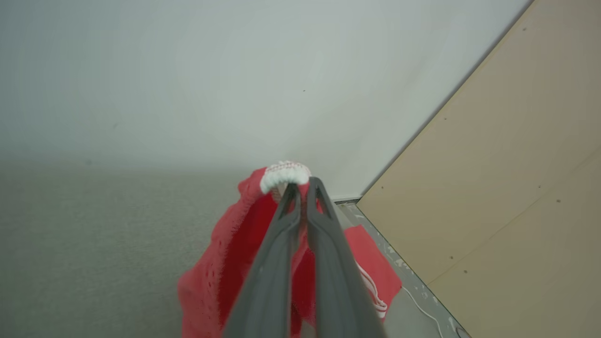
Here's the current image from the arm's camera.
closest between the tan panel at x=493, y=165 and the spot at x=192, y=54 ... the spot at x=192, y=54
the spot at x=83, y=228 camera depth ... 253 millimeters
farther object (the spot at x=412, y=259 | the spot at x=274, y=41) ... the spot at x=412, y=259
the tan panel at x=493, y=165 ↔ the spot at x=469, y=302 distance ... 564 millimeters
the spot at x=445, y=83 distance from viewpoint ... 1005 millimeters
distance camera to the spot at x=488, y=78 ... 890 millimeters
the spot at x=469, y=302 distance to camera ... 896 millimeters
